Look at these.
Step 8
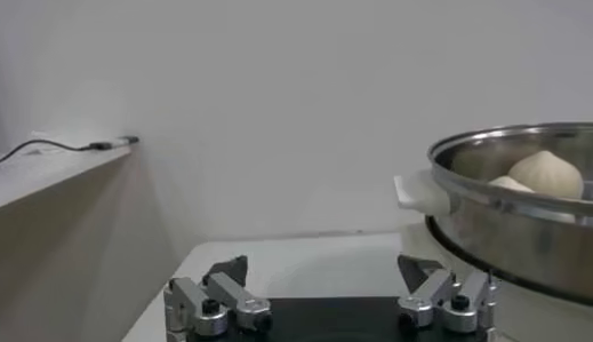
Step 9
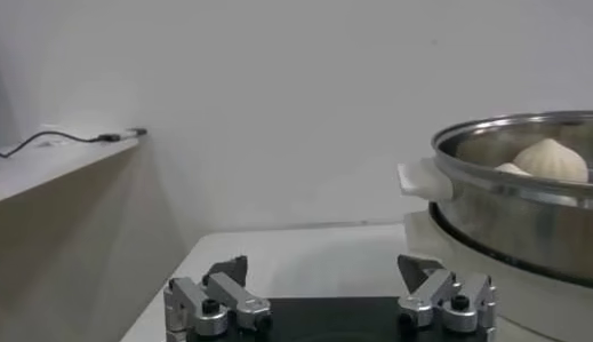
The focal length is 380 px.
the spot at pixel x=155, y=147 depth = 727 mm
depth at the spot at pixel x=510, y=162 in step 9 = 453 mm
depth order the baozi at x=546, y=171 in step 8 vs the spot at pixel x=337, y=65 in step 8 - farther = the spot at pixel x=337, y=65 in step 8
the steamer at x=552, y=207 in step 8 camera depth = 242 mm
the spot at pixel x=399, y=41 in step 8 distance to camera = 621 mm
